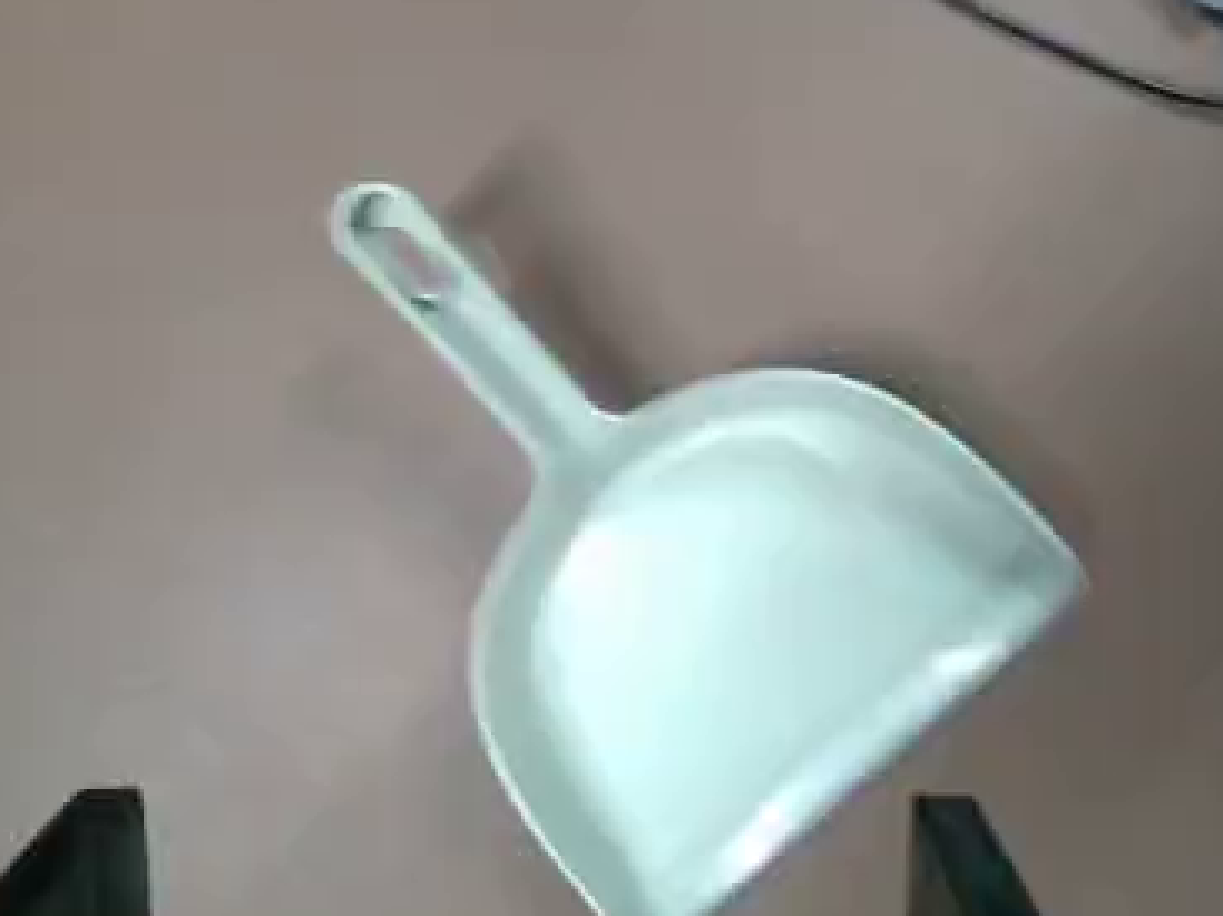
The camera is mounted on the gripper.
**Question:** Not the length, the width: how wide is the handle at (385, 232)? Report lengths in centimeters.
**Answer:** around 3.2 cm

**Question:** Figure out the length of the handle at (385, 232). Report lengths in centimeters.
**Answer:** around 14.1 cm

